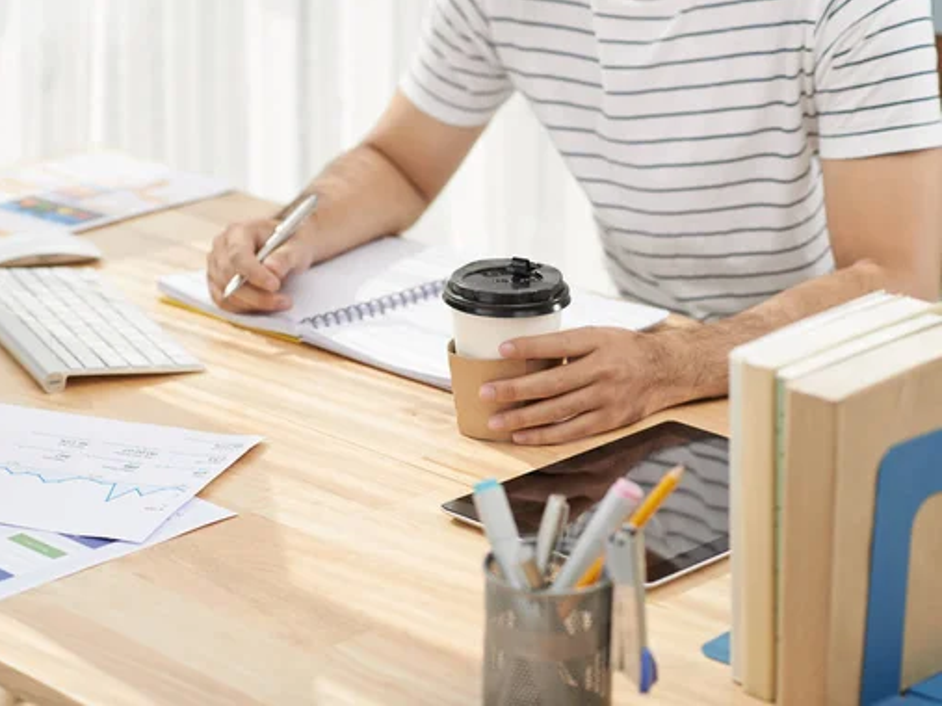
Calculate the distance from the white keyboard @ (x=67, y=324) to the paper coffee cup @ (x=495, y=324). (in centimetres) 36 centimetres.
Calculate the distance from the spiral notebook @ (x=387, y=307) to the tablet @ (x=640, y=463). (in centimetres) 31 centimetres.
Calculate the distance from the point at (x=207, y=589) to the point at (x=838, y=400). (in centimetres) 38 centimetres.
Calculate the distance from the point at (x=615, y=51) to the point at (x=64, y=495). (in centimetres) 65 centimetres.
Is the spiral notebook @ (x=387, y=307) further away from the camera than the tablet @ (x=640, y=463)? Yep.
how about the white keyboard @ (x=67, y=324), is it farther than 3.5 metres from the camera Nope.
